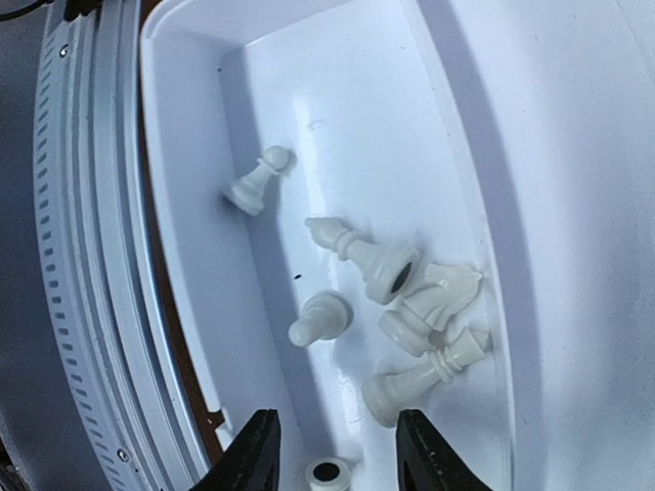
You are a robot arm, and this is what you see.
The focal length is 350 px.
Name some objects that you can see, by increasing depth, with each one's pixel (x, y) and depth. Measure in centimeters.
1. white chess knight: [443, 292]; 9.8 cm
2. white chess pawn: [385, 269]; 9.9 cm
3. white plastic tray: [357, 89]; 10.7 cm
4. white chess pawn: [385, 396]; 11.1 cm
5. white chess pawn: [247, 192]; 11.1 cm
6. white chess pawn: [325, 315]; 11.2 cm

